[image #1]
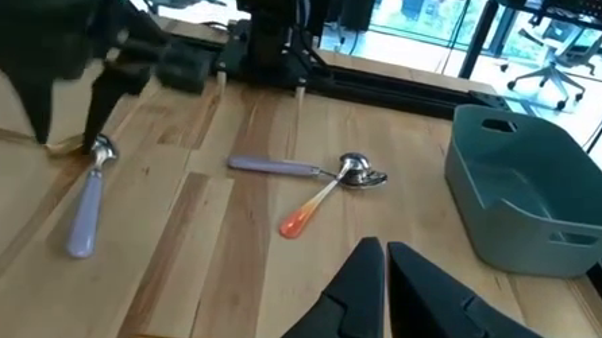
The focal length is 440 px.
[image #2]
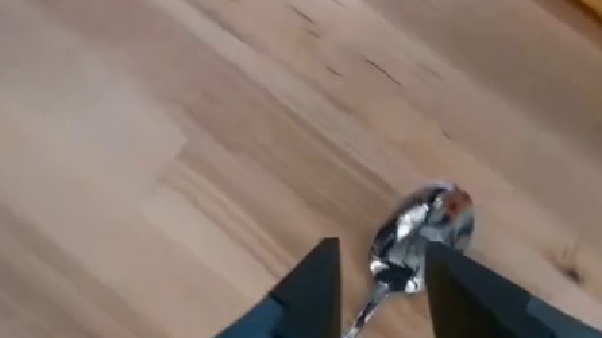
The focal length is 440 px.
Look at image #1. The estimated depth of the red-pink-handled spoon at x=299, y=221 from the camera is 0.408 m.
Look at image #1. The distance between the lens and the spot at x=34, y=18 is 0.259 m.
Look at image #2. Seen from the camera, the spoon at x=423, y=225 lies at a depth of 0.163 m.
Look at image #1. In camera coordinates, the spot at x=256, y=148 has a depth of 0.498 m.
